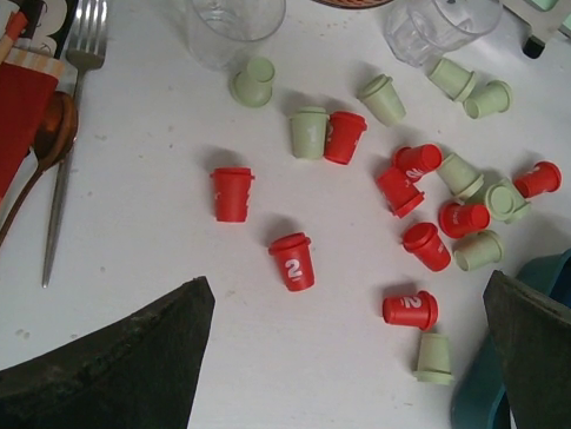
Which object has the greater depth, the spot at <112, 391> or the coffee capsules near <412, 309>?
the coffee capsules near <412, 309>
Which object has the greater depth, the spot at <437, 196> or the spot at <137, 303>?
the spot at <437, 196>
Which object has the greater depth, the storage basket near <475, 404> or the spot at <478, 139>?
the spot at <478, 139>
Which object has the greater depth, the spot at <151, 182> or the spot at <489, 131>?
the spot at <489, 131>
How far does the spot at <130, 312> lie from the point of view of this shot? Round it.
about 36 centimetres
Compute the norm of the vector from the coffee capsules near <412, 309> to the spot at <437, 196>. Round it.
about 13 centimetres
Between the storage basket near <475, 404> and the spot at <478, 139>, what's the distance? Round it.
about 27 centimetres
